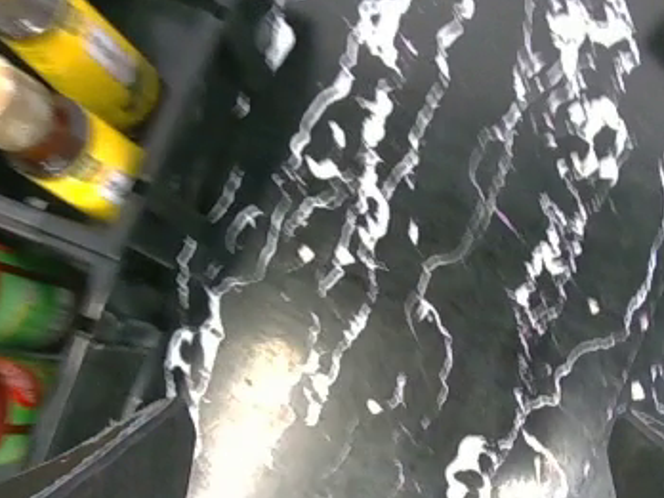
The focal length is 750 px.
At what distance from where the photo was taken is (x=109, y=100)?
0.398 metres

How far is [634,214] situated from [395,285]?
0.131 meters

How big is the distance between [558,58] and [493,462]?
22.0 cm

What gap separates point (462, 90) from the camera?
415mm

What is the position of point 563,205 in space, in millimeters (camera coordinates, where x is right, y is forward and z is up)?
(123, 392, 23)

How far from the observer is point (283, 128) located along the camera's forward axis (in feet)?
1.412

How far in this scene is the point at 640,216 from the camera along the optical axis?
383 mm

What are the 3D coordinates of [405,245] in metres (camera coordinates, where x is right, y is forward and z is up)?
(0.040, 0.404, 0.002)

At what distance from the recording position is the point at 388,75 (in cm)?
42.5

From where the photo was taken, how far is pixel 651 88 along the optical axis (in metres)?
0.395

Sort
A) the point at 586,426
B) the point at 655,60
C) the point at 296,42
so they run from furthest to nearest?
1. the point at 296,42
2. the point at 655,60
3. the point at 586,426

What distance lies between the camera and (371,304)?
40.2cm

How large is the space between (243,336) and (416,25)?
7.75 inches

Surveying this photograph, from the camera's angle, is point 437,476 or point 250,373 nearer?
point 437,476

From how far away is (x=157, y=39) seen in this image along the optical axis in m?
0.452

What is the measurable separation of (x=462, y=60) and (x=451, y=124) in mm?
37

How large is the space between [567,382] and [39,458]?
0.257 metres

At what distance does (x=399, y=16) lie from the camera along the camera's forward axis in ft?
1.412

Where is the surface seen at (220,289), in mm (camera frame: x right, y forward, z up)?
(-61, 419, -23)

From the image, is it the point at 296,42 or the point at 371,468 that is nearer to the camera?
the point at 371,468

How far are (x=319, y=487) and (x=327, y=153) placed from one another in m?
0.181

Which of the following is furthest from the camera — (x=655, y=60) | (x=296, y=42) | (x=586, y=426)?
(x=296, y=42)

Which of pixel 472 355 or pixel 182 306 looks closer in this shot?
pixel 472 355
